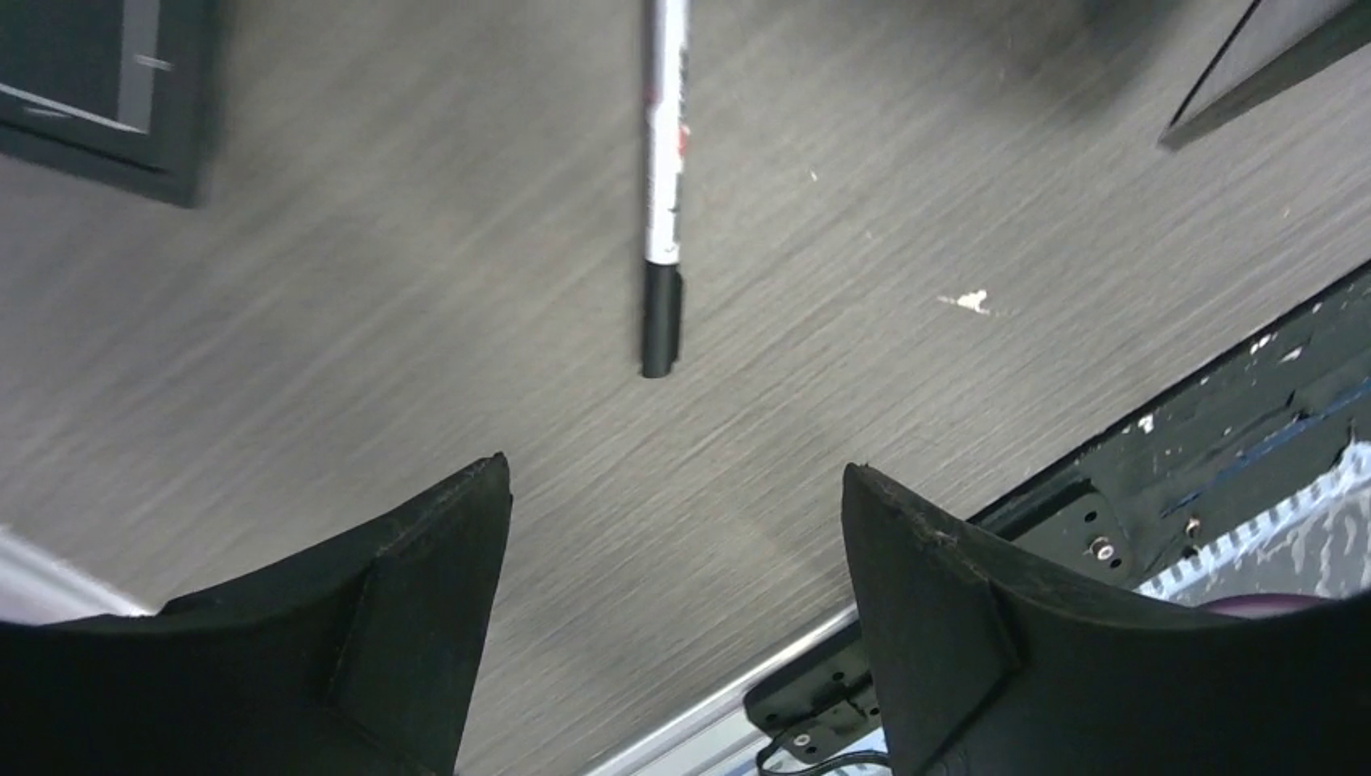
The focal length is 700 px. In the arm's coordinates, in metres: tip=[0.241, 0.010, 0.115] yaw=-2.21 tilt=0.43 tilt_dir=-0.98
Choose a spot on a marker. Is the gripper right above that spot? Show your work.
Marker: at (663, 286)
Going straight down, the gripper lands at: (632, 308)
Gap right in the image ≈ 0.010 m
Gap up in the image ≈ 0.010 m
Image right, in the arm's axes = (cos(yaw), sin(yaw)) = (cos(-2.21), sin(-2.21)) = (-0.597, -0.803)
Image up, in the arm's axes = (-sin(yaw), cos(yaw)) = (0.803, -0.597)
Move = gap right × image right + gap up × image up = 0.010 × (-0.597, -0.803) + 0.010 × (0.803, -0.597) = (0.002, -0.014) m
New position = tip + move = (0.241, 0.010) + (0.002, -0.014) = (0.243, -0.004) m
Length of the move = √(0.002² + (-0.014)²) = 0.014 m
Lined up (within 0.02 m)? 0.014 < 0.02, so yes
